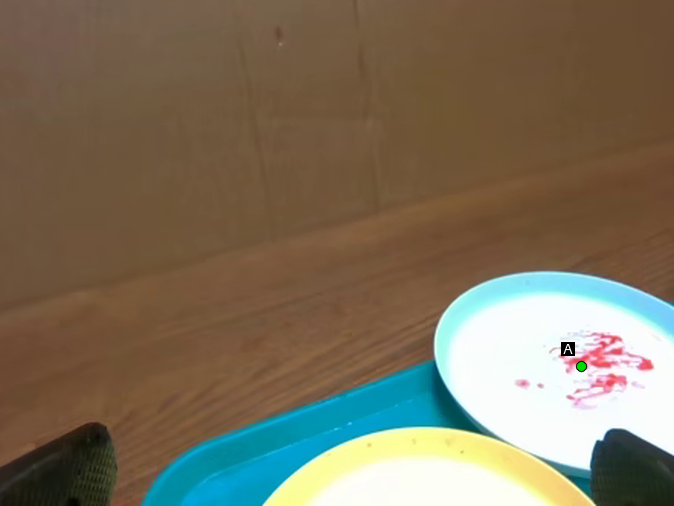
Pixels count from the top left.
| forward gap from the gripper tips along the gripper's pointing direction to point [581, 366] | 21.2 centimetres |
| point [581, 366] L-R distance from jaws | 16.0 centimetres right |
